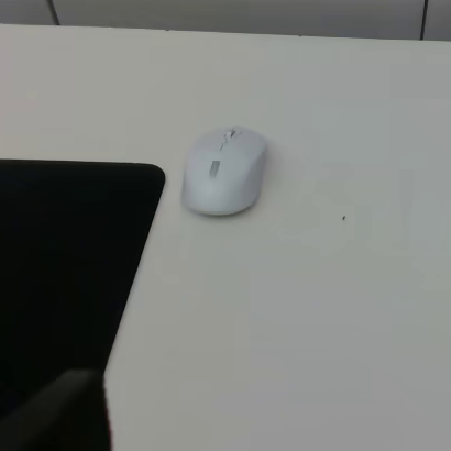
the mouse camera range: 47.8 centimeters
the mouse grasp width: 5.5 centimeters
